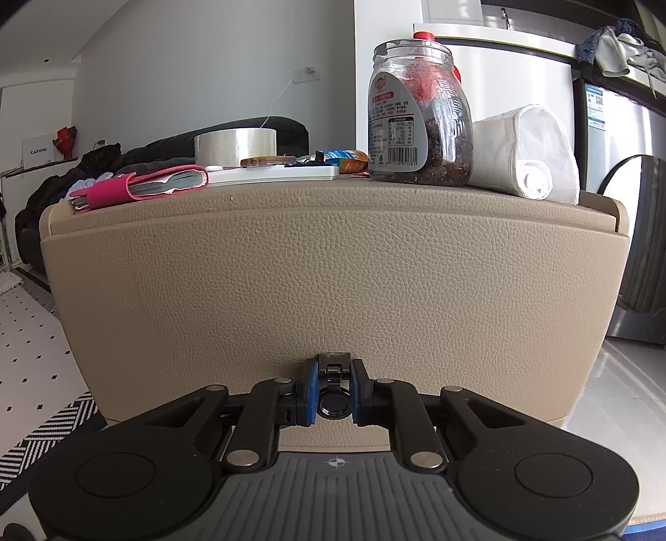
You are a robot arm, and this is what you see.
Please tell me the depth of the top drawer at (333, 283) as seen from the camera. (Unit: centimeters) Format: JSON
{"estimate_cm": 14.8}
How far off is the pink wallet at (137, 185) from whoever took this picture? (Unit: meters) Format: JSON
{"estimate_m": 0.164}
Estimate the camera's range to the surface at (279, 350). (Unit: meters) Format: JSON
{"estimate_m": 0.163}
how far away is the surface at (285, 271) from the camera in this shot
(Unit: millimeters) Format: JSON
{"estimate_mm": 146}
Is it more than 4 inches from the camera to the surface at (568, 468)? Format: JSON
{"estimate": false}
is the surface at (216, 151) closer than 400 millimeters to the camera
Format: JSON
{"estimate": true}
